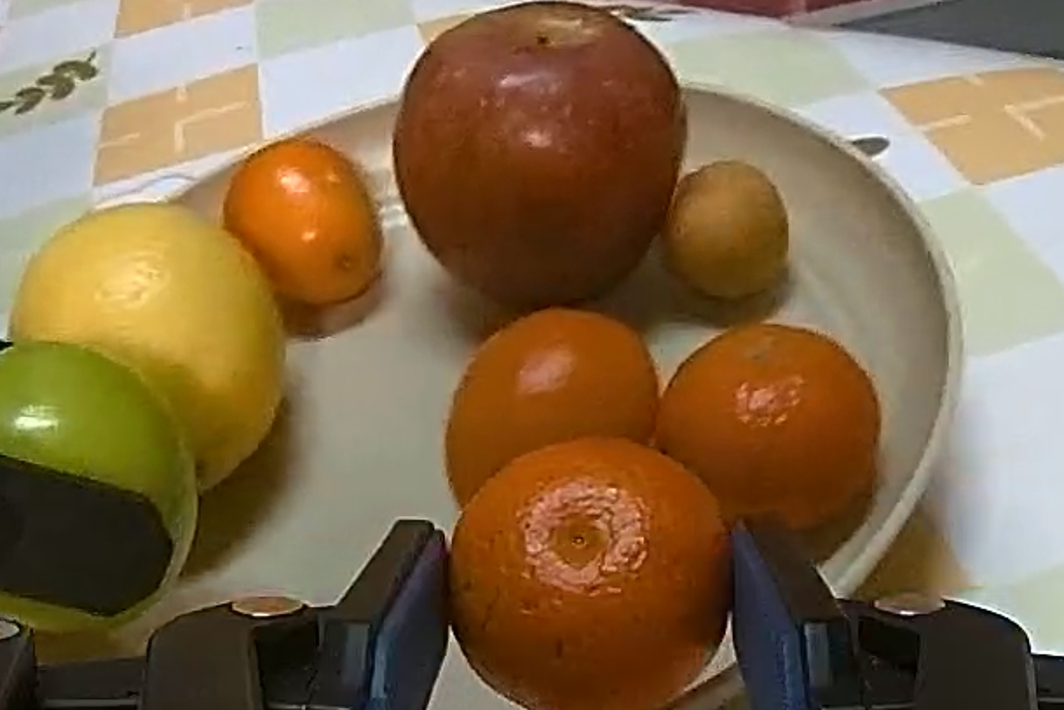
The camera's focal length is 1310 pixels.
### Someone meant to say 'the right one' of the lemon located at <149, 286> and the small tan fruit located at <721, 239>, as the camera sees them, but said 'the left one' by mistake. Which did they intend, the small tan fruit located at <721, 239> or the lemon?
The small tan fruit.

### Under the convention that brightness falls off with distance from the lens in a depth image, which object shows up more dimly, the small tan fruit located at <721, 239> or the mandarin located at <585, 562>?
The small tan fruit.

### Which horizontal direction in the camera image points from the small tan fruit located at <721, 239> toward the lemon: right or left?
Left.

### If the picture were mirrored top-to-bottom, would the mandarin located at <585, 562> then sit nearer the bottom edge than the small tan fruit located at <721, 239>?
No.

